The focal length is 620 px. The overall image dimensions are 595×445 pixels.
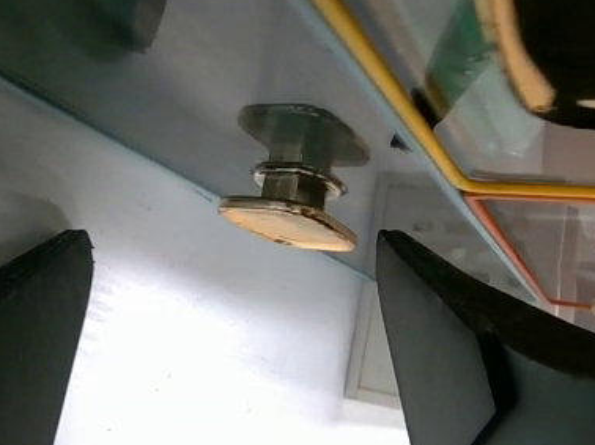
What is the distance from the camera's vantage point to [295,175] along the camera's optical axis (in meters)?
0.14

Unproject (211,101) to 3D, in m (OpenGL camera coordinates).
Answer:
(-0.017, 0.024, -0.118)

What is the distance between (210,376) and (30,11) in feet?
0.46

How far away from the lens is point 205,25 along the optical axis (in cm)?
8.7

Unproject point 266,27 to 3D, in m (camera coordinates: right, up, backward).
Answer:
(-0.004, 0.027, -0.084)

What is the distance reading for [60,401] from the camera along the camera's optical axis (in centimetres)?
12.6

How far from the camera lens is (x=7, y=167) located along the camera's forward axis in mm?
130

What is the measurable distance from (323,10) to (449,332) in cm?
5.3

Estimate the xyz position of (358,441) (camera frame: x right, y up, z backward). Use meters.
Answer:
(0.030, -0.111, -0.325)

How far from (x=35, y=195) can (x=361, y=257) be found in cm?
15.8

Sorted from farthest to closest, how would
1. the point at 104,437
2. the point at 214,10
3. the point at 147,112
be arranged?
the point at 104,437 → the point at 147,112 → the point at 214,10

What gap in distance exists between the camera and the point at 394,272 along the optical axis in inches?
5.21

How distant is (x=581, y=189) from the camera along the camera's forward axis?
0.398ft

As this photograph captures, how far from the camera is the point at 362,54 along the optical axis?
0.08 metres

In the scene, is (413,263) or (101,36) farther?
(413,263)

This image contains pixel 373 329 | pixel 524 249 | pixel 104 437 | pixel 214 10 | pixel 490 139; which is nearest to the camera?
pixel 214 10

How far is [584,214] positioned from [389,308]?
0.05 metres

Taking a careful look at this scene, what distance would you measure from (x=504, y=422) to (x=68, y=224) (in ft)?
0.36

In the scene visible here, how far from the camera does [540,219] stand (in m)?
0.15

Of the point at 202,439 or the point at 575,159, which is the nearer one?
the point at 575,159

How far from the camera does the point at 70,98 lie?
0.13 m

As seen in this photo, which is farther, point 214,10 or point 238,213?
point 238,213

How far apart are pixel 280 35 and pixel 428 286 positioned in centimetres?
4.9
